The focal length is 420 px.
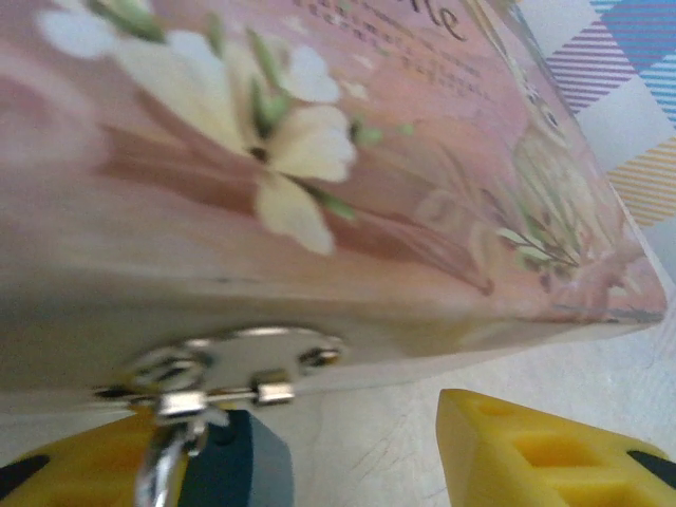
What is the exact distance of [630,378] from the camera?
28.6cm

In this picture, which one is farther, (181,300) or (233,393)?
(233,393)

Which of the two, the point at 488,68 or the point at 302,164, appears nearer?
the point at 302,164

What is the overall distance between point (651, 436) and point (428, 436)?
0.212m

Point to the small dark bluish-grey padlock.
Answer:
(232, 465)

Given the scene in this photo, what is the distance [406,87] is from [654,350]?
38.1 cm

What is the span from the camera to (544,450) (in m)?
0.071

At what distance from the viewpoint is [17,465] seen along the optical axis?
6.1 centimetres

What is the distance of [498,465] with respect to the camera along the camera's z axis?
0.061 meters

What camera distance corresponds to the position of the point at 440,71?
0.089m

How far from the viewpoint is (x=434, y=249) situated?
0.062m

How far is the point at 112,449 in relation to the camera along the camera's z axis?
0.069 metres

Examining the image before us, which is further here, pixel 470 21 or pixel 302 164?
pixel 470 21

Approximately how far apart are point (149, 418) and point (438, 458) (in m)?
0.114

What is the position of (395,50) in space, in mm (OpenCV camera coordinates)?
(13, -41, 82)

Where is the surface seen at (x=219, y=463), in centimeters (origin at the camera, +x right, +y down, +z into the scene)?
(-1.8, 3.4, 6.7)

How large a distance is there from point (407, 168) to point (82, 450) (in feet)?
0.225

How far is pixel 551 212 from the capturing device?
9.1cm
